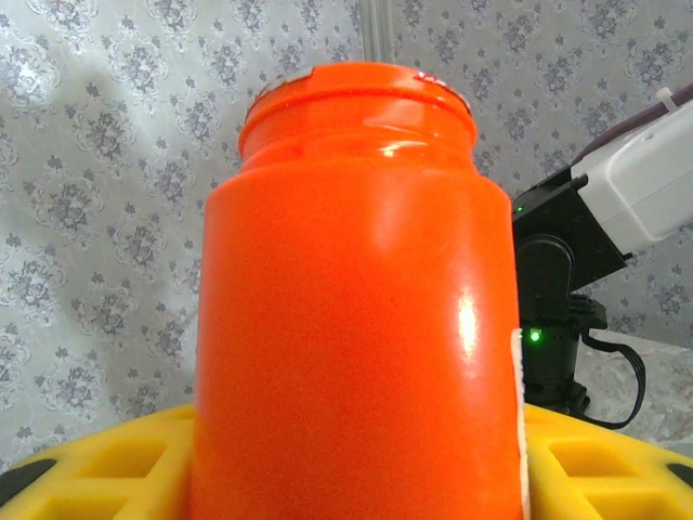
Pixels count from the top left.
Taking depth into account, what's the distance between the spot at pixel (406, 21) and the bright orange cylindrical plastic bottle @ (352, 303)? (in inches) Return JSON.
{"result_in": 31.5}
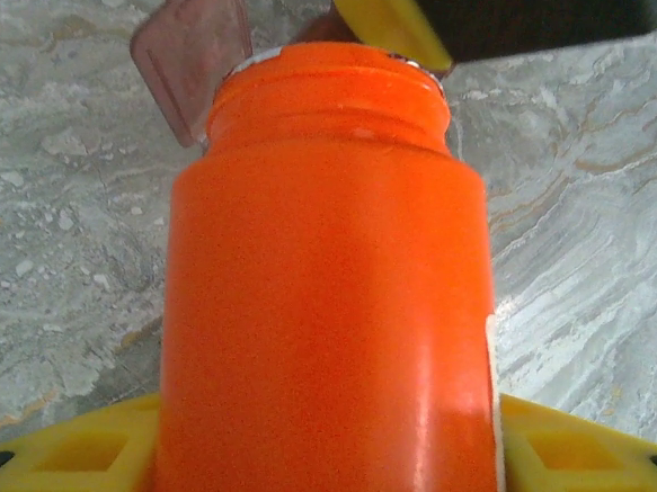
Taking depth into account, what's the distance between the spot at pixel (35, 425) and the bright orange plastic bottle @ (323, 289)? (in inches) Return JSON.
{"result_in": 4.0}
